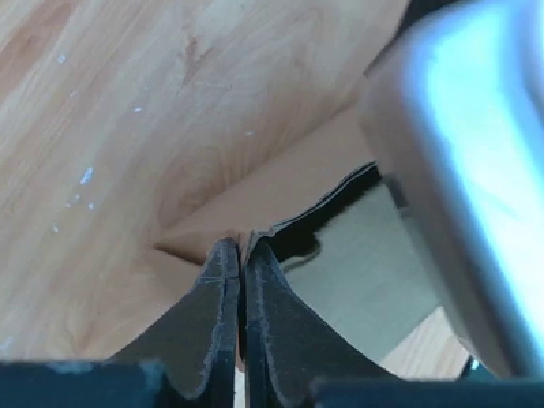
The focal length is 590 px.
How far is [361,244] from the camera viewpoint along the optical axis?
0.176 m

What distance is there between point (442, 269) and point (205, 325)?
4.1 cm

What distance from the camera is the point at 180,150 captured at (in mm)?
273

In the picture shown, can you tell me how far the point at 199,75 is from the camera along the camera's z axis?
0.277m

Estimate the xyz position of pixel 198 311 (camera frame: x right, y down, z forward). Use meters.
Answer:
(-0.012, 0.018, 0.098)

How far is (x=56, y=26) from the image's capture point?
0.847 feet

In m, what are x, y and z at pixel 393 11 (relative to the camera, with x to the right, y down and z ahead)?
(0.064, -0.102, 0.310)

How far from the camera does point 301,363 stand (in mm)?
78

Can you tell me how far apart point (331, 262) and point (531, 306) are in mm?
116

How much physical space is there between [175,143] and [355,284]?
12.8 cm

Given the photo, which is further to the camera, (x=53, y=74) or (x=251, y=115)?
(x=251, y=115)

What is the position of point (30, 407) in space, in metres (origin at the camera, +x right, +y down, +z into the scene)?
(-0.013, 0.011, 0.032)

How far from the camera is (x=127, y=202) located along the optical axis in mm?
264

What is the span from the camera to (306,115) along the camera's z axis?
0.292 meters

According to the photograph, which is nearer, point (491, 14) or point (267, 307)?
point (491, 14)

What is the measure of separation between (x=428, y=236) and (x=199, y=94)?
0.225 meters

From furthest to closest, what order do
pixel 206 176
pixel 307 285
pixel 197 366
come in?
pixel 206 176 → pixel 307 285 → pixel 197 366

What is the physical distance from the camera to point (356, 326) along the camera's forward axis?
7.14 inches

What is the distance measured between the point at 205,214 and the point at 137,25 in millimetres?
94

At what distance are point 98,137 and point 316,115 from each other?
4.19 inches

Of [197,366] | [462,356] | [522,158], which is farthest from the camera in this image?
[462,356]

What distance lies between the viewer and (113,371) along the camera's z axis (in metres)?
0.033
